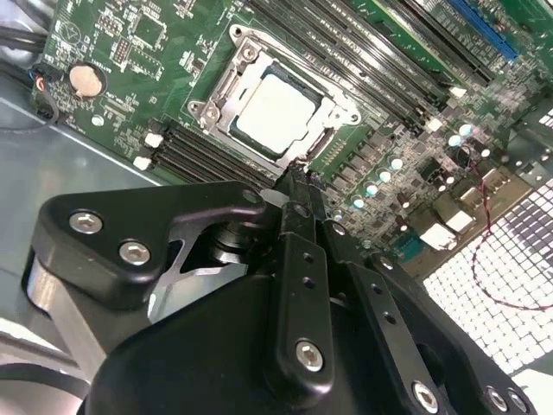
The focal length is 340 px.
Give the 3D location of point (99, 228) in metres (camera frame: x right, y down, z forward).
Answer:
(-0.036, 0.005, 0.071)

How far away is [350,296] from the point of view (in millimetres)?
93

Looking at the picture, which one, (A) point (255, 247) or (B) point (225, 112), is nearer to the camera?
(A) point (255, 247)

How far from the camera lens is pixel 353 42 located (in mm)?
207

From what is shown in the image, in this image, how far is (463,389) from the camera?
0.263ft

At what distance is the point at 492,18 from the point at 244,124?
6.00 inches

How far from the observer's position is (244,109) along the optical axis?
0.225 metres

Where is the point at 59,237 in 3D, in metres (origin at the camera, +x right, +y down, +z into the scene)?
(-0.041, 0.006, 0.065)

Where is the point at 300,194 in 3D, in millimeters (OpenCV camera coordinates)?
(10, -4, 137)

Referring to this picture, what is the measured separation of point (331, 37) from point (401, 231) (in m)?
0.163

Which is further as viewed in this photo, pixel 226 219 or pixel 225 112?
pixel 225 112

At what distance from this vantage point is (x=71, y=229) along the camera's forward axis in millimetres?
67

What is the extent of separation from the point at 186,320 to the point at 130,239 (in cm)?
2.1

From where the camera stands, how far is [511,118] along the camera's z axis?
9.19 inches

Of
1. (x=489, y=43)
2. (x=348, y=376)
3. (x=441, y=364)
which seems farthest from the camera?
(x=489, y=43)

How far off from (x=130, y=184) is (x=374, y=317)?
0.681 feet

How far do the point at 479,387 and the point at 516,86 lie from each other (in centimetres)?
21.8

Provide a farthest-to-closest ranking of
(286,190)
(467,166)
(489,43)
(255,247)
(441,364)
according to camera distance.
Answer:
(467,166), (489,43), (286,190), (255,247), (441,364)

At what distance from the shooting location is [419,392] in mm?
64

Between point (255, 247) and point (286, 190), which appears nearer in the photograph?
point (255, 247)

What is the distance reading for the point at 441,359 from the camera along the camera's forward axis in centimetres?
9.1

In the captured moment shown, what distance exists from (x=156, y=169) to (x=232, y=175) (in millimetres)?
56

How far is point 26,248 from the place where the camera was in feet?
0.523
